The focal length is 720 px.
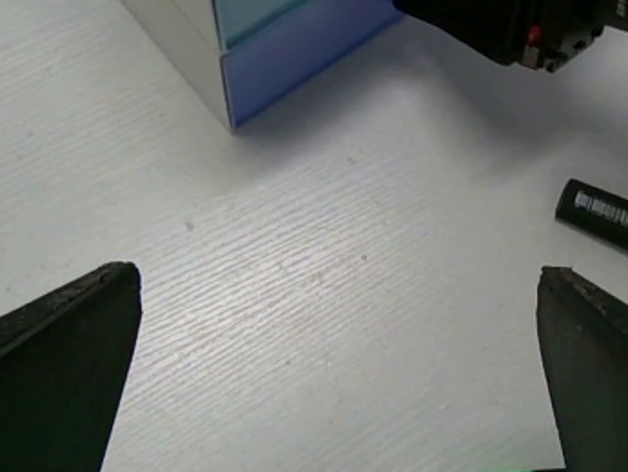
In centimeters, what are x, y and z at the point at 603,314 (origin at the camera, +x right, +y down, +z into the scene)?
(4.5, 1.2, 10.8)

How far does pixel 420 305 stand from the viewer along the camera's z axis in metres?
0.358

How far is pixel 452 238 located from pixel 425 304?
0.038 meters

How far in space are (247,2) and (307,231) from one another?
129 mm

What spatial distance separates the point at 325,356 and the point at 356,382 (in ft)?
0.063

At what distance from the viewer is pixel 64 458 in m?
0.119

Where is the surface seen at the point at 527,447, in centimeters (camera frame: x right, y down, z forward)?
(10.3, 10.2, 34.1)

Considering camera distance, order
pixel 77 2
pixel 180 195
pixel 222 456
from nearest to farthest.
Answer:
pixel 222 456 < pixel 180 195 < pixel 77 2

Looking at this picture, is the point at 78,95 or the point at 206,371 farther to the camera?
the point at 78,95

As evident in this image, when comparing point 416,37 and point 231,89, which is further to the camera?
point 416,37

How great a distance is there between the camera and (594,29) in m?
0.301

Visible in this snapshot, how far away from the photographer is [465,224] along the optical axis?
0.372 metres

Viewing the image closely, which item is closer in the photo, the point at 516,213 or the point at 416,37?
the point at 516,213

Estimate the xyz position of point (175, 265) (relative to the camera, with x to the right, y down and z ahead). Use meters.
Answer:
(-0.068, 0.015, 0.359)

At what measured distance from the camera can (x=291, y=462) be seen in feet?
1.100

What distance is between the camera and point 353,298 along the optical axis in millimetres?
358

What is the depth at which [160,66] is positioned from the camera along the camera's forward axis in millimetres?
389

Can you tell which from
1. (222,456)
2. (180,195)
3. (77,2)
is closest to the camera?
(222,456)

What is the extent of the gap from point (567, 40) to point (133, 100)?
0.223 m

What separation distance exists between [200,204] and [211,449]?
0.119 meters

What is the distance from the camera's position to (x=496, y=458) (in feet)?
1.112

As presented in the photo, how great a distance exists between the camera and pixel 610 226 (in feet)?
1.186

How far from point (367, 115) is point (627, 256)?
0.158 meters
